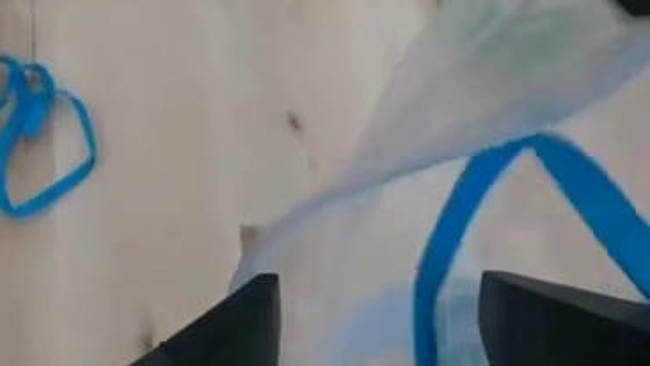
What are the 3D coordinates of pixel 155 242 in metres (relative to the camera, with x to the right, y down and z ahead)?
(-0.086, 0.030, 0.293)

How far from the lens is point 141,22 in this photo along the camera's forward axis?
33.4 centimetres

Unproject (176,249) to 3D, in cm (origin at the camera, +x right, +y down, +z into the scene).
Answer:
(-7.6, 3.4, 29.4)

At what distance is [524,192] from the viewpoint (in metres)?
0.347

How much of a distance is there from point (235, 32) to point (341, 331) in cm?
18.3

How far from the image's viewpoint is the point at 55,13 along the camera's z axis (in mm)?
325

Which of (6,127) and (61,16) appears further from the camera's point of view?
(61,16)

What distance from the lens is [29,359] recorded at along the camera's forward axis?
26.3cm

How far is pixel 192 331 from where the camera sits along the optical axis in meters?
0.080

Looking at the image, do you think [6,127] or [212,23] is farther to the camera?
[212,23]

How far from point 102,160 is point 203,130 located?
55mm

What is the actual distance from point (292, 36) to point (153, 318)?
0.182 m

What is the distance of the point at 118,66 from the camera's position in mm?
321

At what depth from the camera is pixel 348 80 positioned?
34.8cm

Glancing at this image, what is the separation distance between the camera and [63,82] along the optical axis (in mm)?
312

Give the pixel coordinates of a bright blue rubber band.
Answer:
(592, 189)

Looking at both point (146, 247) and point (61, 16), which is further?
point (61, 16)

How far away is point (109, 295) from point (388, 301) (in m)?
0.142
